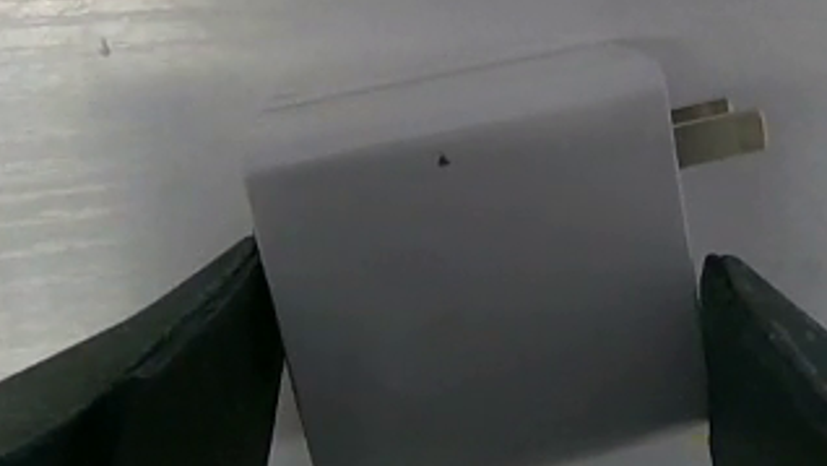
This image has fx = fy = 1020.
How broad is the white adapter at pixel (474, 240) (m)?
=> 0.05
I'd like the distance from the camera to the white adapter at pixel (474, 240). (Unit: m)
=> 0.13
